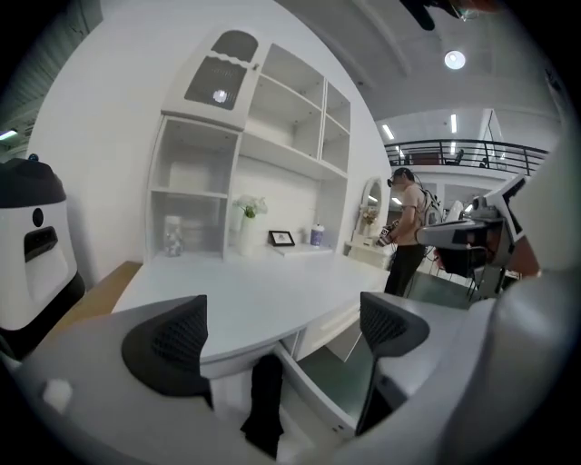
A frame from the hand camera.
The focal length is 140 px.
Estimate depth: point (217, 210).
Approximately 645 mm.
how far apart point (390, 291) and point (320, 209)
Roughly 1043 mm in a straight line.
What depth would a depth sensor at the camera report for point (237, 337)?
Maybe 189 mm.
Looking at this photo, what's the depth of point (264, 181)?
770 mm, roughly.
camera to point (228, 140) longer than camera to point (320, 209)? Yes or no?
No.
Could you estimate how far point (397, 152) is from the camera?
The camera is 3631 mm from point (397, 152).
camera to point (390, 291) distance pls
It's 1059 mm away.
